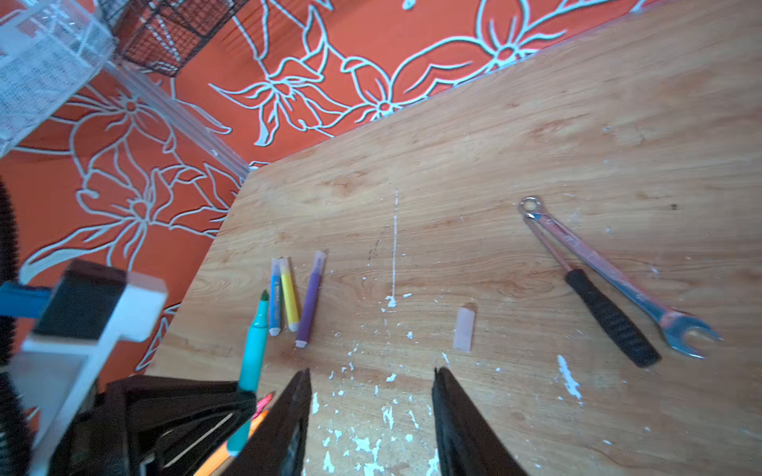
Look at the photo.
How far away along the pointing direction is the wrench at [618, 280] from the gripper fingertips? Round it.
11 cm
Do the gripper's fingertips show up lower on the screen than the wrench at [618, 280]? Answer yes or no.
yes
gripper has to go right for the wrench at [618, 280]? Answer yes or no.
yes
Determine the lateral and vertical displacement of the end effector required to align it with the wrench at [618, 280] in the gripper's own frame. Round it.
20 cm to the right and 4 cm down
